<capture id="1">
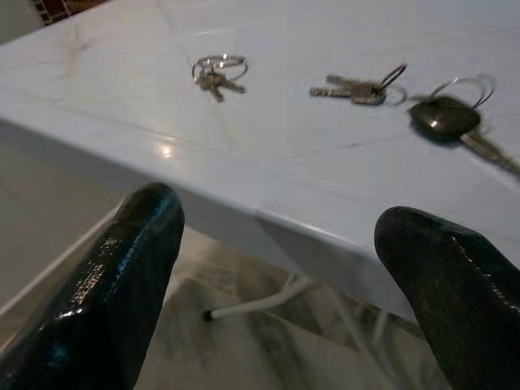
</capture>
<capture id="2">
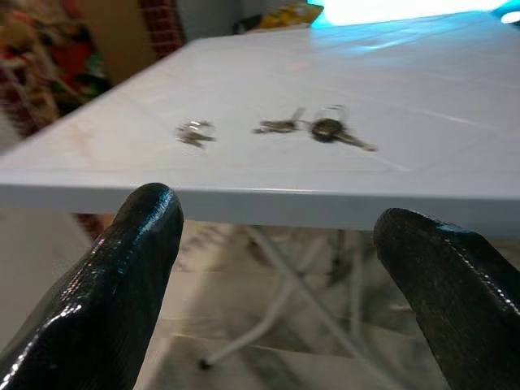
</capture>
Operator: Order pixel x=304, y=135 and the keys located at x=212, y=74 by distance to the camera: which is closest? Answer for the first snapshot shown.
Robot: pixel x=304, y=135
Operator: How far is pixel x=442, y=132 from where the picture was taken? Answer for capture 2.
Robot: about 0.340 m
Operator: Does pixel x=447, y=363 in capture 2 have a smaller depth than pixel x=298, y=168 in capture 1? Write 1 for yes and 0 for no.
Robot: 1
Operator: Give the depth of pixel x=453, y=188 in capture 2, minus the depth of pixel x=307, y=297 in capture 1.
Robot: -0.626 m
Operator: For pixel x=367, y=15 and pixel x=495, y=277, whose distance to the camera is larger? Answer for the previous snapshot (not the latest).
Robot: pixel x=367, y=15
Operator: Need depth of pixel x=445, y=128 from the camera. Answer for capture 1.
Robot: about 0.183 m
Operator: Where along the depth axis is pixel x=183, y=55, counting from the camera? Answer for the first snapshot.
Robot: about 0.309 m
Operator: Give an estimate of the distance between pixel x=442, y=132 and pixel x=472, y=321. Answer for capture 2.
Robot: about 0.323 m
